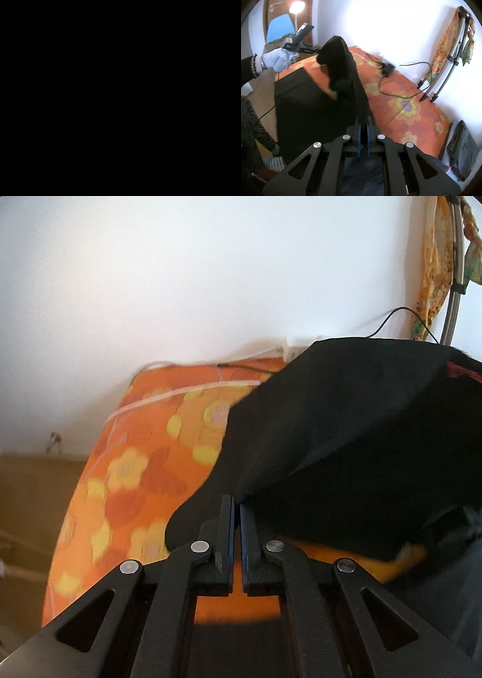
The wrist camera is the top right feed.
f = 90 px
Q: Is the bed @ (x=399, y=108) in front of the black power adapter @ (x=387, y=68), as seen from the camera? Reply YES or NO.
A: YES
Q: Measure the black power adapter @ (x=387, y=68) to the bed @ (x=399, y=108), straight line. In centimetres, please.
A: 20.2 cm
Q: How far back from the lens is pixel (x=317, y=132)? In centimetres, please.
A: 22.6 cm
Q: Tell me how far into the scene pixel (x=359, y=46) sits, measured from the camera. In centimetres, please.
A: 66.5 cm
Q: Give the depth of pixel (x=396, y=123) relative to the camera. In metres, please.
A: 0.291 m
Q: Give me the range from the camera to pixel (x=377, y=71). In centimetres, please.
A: 47.4 cm
